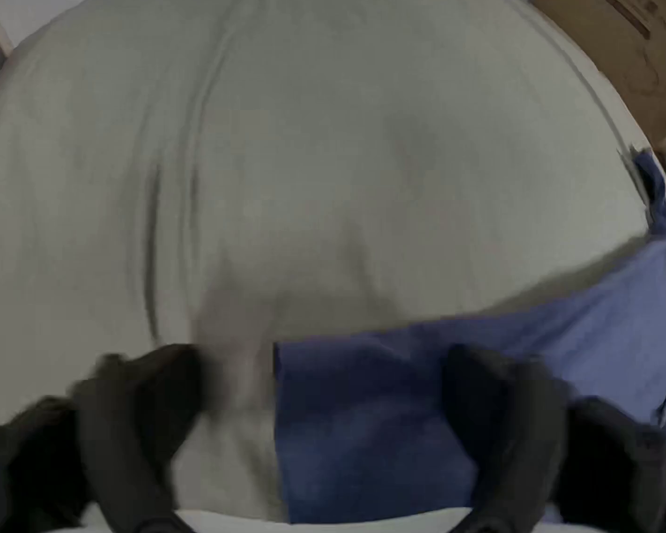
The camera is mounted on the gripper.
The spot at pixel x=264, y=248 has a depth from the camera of 4.3 in.
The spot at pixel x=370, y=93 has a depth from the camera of 5.4 in.
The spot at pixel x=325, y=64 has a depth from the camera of 5.5 in.
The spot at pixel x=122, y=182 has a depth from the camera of 4.2 in.
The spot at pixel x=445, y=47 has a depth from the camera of 6.5 in.
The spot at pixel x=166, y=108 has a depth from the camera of 4.7 in.
